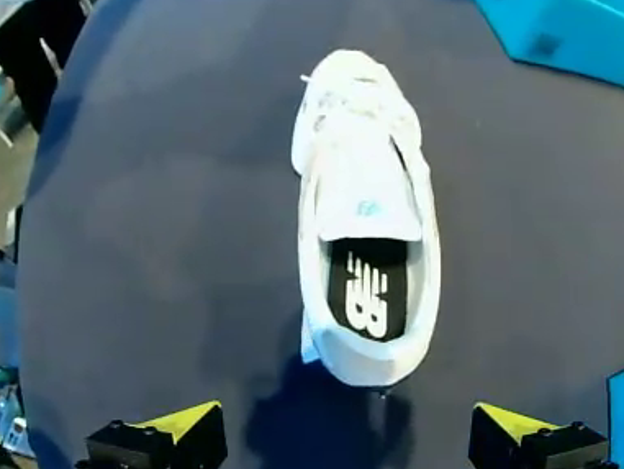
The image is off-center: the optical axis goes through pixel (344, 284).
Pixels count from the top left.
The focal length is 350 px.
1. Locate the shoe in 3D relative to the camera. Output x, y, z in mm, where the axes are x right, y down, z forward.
[11, -30, 195]
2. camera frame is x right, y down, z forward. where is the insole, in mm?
[14, 4, 247]
